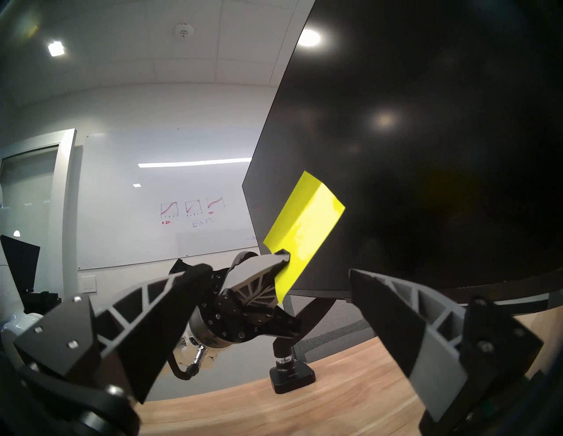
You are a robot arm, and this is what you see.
(1) Between the point at [209, 210] and the note at [304, 231], which is further from where the shot was taken? Answer in a sentence.
Solution: Depth comparison of the note at [304, 231] and the point at [209, 210]: the farther is the point at [209, 210].
(2) How far does the camera sit from the point at [353, 90]? Answer in a sentence.
Solution: The image puts the point at [353, 90] at a depth of 21.4 centimetres.
(3) I'm trying to figure out if the point at [421, 59] or the point at [87, 109] is closer to the camera. Which? Answer in a sentence.
Solution: Checking the point at [421, 59] against the point at [87, 109], the one with less depth is the point at [421, 59].
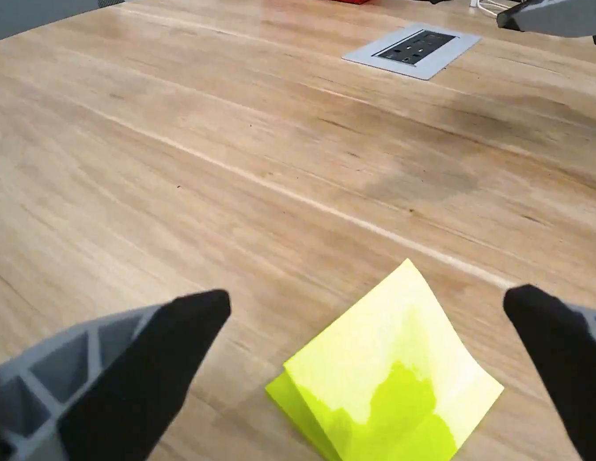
(4) Between the point at [280, 195] and the power outlet at [409, 52], which is further from where the shot was taken? Answer in a sentence.
Solution: Depth comparison of the power outlet at [409, 52] and the point at [280, 195]: the farther is the power outlet at [409, 52].
(5) How far does the camera sit from the point at [81, 183]? Answer in a sentence.
Solution: The image puts the point at [81, 183] at a depth of 32.0 centimetres.
(6) I'm trying to figure out if the point at [36, 69] or the point at [212, 314] is closer to the camera. Which? Answer in a sentence.
Solution: Checking the point at [36, 69] against the point at [212, 314], the one with less depth is the point at [212, 314].
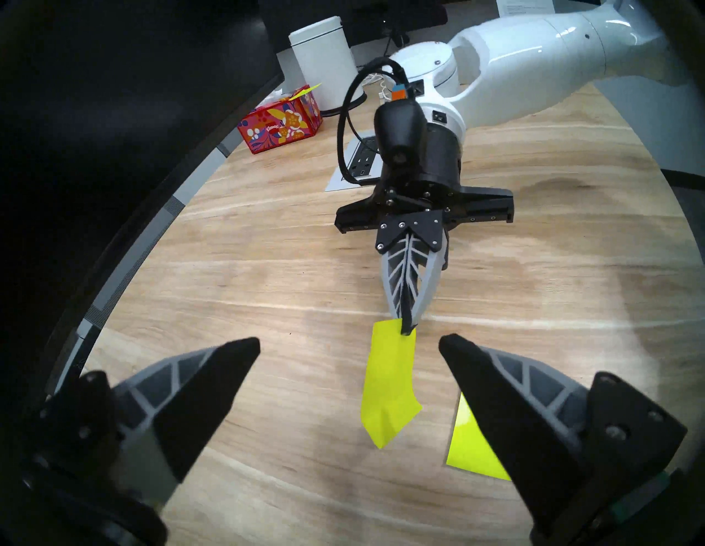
(7) Between the sticky note at [390, 385] and the point at [348, 218], which is further from where the shot was taken? Answer in a sentence.
Solution: Depth comparison of the point at [348, 218] and the sticky note at [390, 385]: the farther is the point at [348, 218].
(8) How far does the camera sit from the point at [172, 373]? Answer in a sentence.
Solution: The image puts the point at [172, 373] at a depth of 7.1 centimetres.
(9) I'm trying to figure out if the point at [277, 252] or the point at [254, 461] is closer to the camera. Which? Answer in a sentence.
Solution: Checking the point at [277, 252] against the point at [254, 461], the one with less depth is the point at [254, 461].
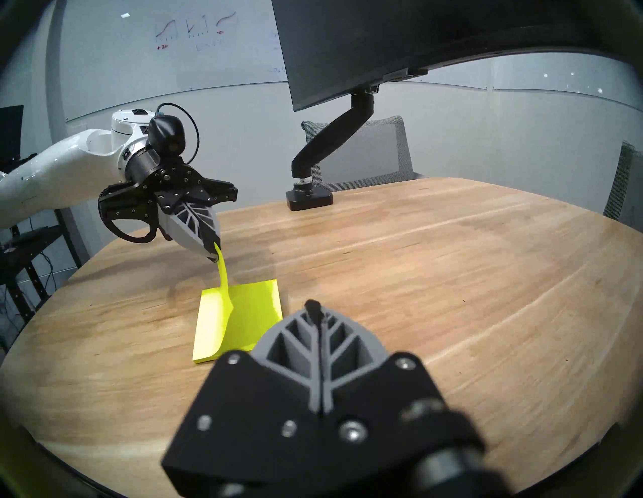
(10) Between the point at [436, 91] and the point at [527, 320], which is further from where the shot was taken? Answer in a sentence.
Solution: Depth comparison of the point at [527, 320] and the point at [436, 91]: the farther is the point at [436, 91].
(11) How far does the camera sit from the point at [419, 285]? Answer in a sentence.
Solution: The image puts the point at [419, 285] at a depth of 25.4 centimetres.
(12) I'm trying to figure out if the point at [493, 124] or the point at [101, 395] is closer to the camera. Which? Answer in a sentence.
Solution: Checking the point at [493, 124] against the point at [101, 395], the one with less depth is the point at [101, 395].
